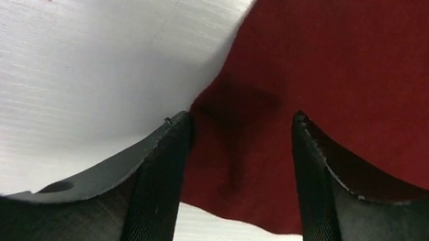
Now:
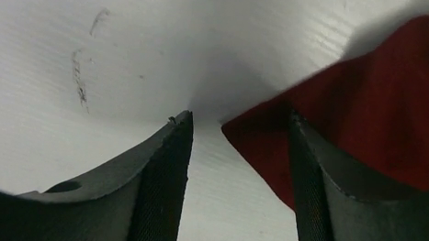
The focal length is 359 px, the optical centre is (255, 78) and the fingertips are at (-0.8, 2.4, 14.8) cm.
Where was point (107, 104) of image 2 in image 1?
[8, 46]
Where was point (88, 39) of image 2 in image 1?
out of view
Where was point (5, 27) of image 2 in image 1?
out of view
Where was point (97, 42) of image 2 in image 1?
out of view
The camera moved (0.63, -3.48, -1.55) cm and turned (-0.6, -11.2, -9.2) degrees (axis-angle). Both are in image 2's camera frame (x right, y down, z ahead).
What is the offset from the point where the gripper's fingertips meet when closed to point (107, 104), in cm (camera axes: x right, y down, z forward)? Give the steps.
Match in image 1: (8, 46)
Lens distortion: small
Corrected for the turn = (8, 46) rotated by (0.6, 11.2, 9.2) degrees = (107, 16)
Disparity in y = 16 - 104 = -88 px
Pixels from centre = 16 - 78 = -62 px
Depth = (focal length * move down - pixels from centre * move ahead) / disparity = (359 * (-3.48) - (-62) * (-1.55)) / (-88) = (-1249.32 - 96.1) / (-88) = -1345.42 / (-88) = 15.3 cm
Right of the camera = (x - centre x) * depth / focal length = (107 - 255) * 15.3 / 359 = -6.3 cm
Down from the camera = (y - centre y) * depth / focal length = (104 - 78) * 15.3 / 359 = 1.1 cm
Offset = (right, down, depth) - fingertips = (-6.3, 1.1, 15.3) - (-0.8, 2.4, 14.8) = (-5.5, -1.3, 0.5) cm
Between the fingers? no
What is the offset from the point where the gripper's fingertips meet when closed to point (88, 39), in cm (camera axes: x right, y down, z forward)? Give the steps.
Match in image 1: out of view, so can't triangulate
Estimated depth: about 13.2 cm
Right of the camera = (x - centre x) * depth / focal length = (88 - 255) * 13.2 / 359 = -6.1 cm
Down from the camera = (y - centre y) * depth / focal length = (39 - 78) * 13.2 / 359 = -1.4 cm
Offset = (right, down, depth) - fingertips = (-6.1, -1.4, 13.2) - (-0.8, 2.4, 14.8) = (-5.3, -3.8, -1.6) cm
Between the fingers? no
